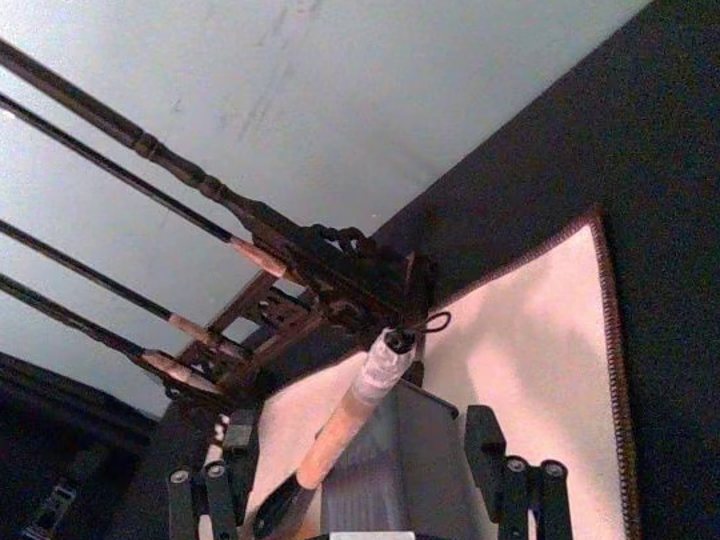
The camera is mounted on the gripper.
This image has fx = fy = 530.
depth check: the handle located at (342,420) beyond the surface at (103,120)? (Y/N) N
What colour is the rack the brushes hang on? Dark brown
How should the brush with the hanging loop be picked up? Grip it gently around the middle of its shaft, keeping clear of the bristles and loop.
Between the surface at (628,343) and the handle located at (342,420), what's the distance (cm)? Roughly is fine. 12 centimeters
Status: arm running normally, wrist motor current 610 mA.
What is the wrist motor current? The wrist motor current is 610 mA.
Q: distance between the surface at (103,120) and the surface at (383,520) (cm)? Roughly is fine. 24 centimeters
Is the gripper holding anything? It doesn't appear to be gripping anything, though a brush lies between its open fingers.
